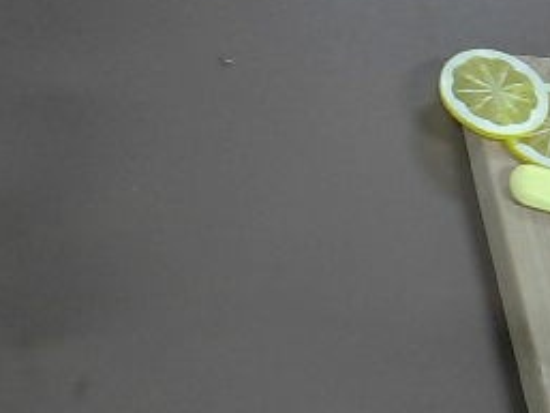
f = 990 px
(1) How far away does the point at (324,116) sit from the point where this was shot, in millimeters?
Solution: 515
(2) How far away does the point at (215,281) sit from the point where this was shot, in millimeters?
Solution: 452
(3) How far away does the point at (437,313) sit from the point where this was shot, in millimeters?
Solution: 475
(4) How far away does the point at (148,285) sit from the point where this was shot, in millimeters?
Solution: 443
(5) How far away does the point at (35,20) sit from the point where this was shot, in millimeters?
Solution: 497
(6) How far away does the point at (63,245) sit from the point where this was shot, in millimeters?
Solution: 442
